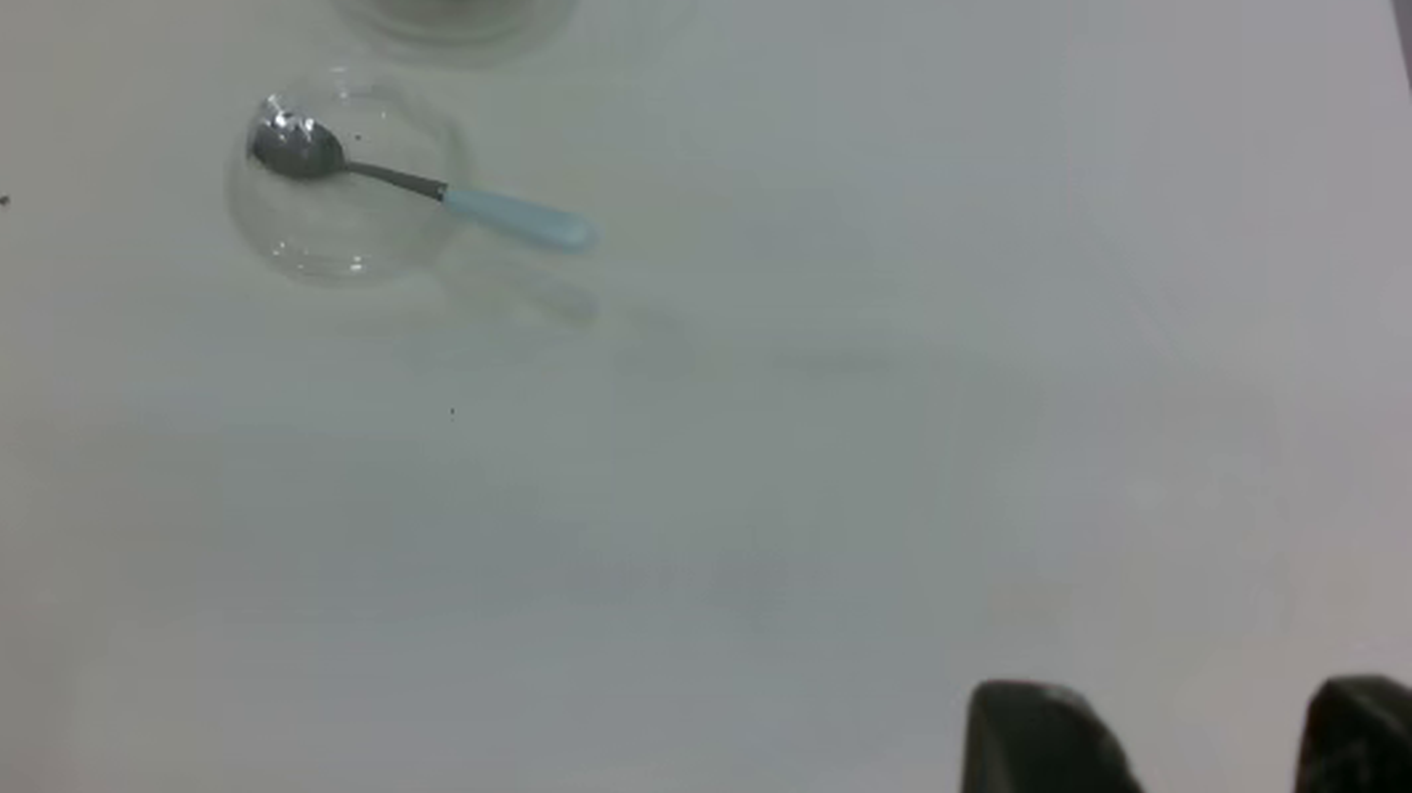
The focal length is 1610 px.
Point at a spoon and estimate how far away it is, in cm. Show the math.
Position in the image: (293, 147)
Opposite edges: (250, 125), (569, 251)
Size in pixels = sqrt((569 - 250)^2 + (251 - 125)^2) = 343 px
True size ≈ 12.8 cm
Depth = focal length * true size / size in pixels = 1610 * 12.8 / 343 = 60.1 cm
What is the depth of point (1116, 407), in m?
0.534
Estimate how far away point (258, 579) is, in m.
0.502
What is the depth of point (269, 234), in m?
0.571
